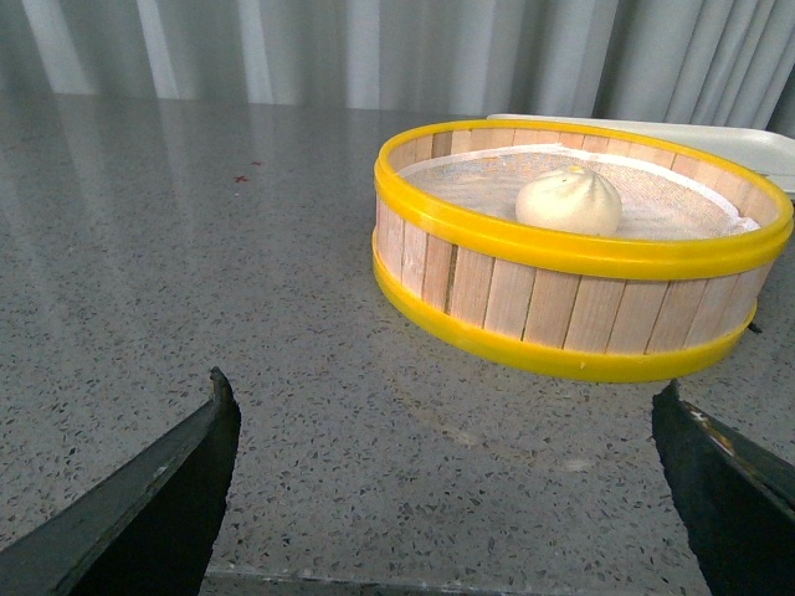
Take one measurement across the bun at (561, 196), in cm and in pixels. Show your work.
Physical size ≈ 5.6 cm
Endpoints: (519, 190), (621, 206)
Size in pixels = √((621 − 519)² + (206 − 190)²) = 103 px
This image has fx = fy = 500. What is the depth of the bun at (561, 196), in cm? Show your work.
Distance = focal length × physical size ÷ size in pixels = 500 × 5.6 ÷ 103 = 27.2 cm
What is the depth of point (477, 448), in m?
0.186
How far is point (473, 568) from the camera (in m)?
0.146
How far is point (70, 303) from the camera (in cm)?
26.0
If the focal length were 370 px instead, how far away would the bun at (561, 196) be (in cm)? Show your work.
Distance = focal length × physical size ÷ size in pixels = 370 × 5.6 ÷ 103 = 20.1 cm
